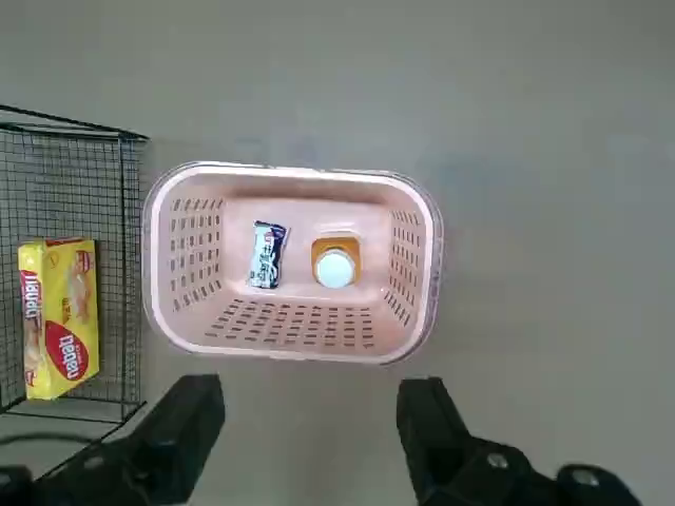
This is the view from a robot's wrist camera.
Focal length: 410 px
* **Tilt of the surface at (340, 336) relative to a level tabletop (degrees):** 86
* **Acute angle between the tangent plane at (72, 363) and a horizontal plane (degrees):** 79
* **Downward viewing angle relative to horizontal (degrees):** 83
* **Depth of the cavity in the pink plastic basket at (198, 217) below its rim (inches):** 6.7
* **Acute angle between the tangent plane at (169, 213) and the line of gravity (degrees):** 4
